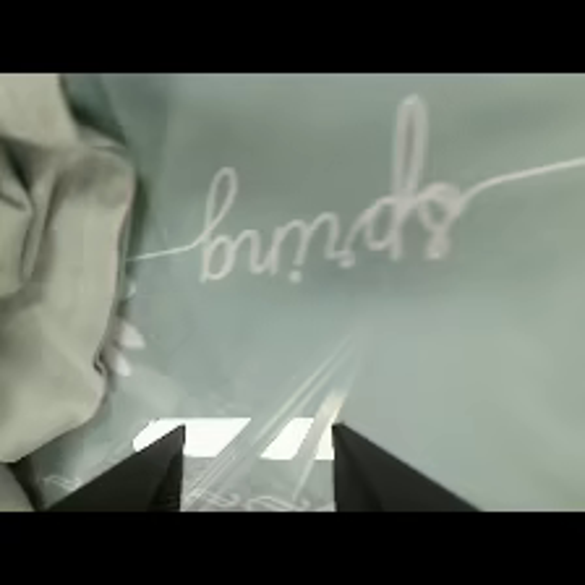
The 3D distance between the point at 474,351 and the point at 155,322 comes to 12.9 cm.
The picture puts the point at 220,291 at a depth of 22.8 cm.
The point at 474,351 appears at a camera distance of 18.6 cm.
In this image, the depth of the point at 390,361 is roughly 20.3 cm.
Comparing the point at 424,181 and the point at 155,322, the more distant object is the point at 155,322.
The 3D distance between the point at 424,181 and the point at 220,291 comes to 8.8 cm.
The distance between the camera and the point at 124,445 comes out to 30.2 cm.
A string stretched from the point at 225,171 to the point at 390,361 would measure 8.6 cm.
